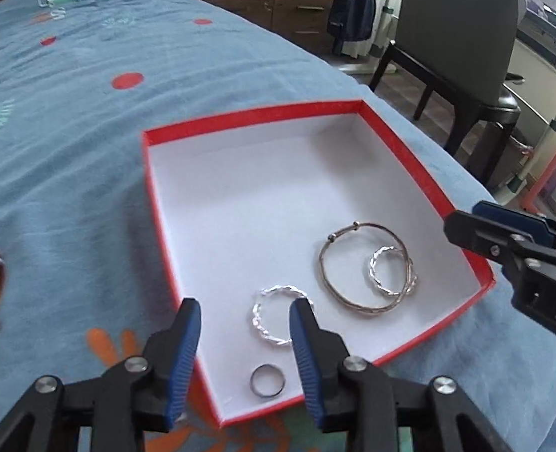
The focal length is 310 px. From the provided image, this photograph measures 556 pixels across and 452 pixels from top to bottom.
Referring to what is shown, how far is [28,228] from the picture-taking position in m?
0.184

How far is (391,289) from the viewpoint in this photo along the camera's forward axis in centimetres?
20.6

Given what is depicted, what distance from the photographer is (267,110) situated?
0.802 ft

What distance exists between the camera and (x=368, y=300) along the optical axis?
200 millimetres

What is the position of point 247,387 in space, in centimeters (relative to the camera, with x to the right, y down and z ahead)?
(-1.6, 9.2, 15.8)

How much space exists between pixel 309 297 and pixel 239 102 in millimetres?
222

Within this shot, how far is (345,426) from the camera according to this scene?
66mm

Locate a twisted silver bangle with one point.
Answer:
(275,315)

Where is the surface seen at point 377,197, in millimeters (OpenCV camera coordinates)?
(85, -24, 253)

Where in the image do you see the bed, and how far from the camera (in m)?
(40, 149), 0.239 m

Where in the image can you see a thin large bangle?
(365,270)

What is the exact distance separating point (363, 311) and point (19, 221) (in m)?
0.272

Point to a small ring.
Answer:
[267,381]

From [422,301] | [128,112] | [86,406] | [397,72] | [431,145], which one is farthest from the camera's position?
[397,72]

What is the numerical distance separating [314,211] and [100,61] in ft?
1.368

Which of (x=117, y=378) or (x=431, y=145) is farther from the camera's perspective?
(x=431, y=145)

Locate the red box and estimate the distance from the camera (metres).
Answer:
(410, 162), 0.241 metres

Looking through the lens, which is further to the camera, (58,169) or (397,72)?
(397,72)

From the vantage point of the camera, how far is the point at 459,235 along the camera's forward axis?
0.147 m

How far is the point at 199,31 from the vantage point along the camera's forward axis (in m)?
0.483

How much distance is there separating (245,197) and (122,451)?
20.4cm

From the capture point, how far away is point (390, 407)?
6.1 cm
